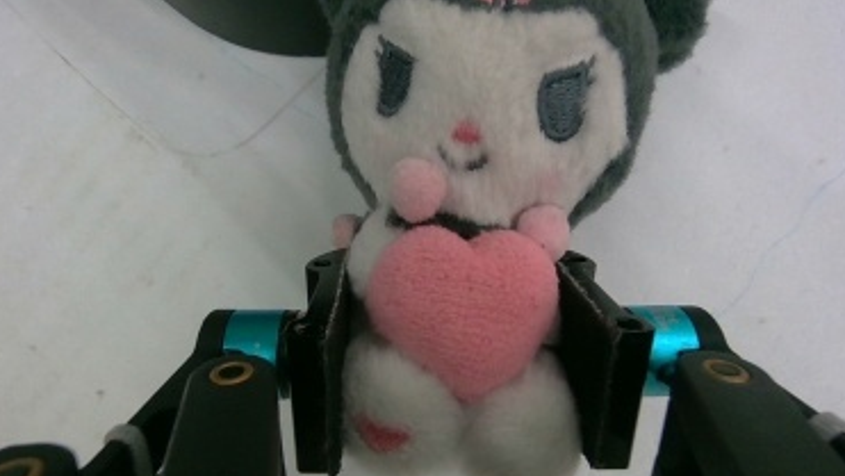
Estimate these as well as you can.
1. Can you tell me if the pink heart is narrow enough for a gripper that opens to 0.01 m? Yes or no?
No.
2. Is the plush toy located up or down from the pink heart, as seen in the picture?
up
